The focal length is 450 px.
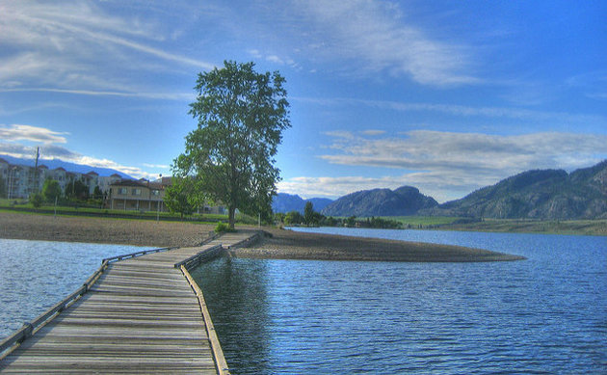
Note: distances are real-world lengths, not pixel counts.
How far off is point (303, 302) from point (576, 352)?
11.9m

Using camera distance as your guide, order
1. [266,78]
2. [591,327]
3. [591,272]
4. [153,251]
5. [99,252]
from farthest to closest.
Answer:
[266,78], [591,272], [99,252], [153,251], [591,327]

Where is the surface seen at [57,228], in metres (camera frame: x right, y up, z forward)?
(-30.49, -5.13, 55.84)

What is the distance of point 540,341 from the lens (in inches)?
689

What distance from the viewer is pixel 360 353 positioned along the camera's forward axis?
14859mm

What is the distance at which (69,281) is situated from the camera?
24.3m

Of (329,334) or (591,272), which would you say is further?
(591,272)

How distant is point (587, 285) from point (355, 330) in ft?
94.1

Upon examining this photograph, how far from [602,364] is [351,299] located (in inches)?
457

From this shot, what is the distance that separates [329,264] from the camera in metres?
41.5

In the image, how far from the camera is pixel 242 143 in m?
62.8

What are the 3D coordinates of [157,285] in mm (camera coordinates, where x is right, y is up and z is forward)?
(-6567, -4421, 20281)

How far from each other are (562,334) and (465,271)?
73.9ft

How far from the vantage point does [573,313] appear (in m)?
23.7

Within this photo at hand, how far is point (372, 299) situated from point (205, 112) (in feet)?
147

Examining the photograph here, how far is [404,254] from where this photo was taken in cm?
5534

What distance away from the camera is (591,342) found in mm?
17875

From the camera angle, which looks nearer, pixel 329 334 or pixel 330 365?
pixel 330 365

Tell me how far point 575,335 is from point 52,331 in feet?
63.8

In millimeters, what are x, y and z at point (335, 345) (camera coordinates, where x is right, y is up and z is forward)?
(1115, -5457, 15570)

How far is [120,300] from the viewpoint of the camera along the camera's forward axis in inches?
656

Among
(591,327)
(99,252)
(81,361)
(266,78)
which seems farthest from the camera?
(266,78)
